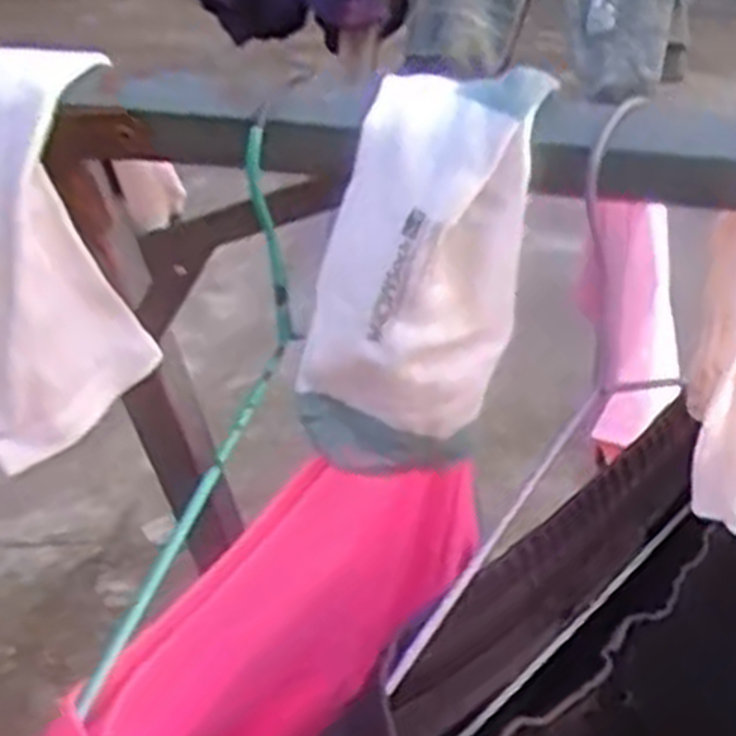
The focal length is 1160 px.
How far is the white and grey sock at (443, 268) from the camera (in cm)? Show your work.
Opposite edges: (464, 80), (377, 473)
Actual size ≈ 15.2 cm
Size in pixels = √((464 - 377)² + (473 - 80)²) = 403 px
Distance = focal length × actual size / size in pixels = 1160 × 15.2 / 403 = 43.8 cm
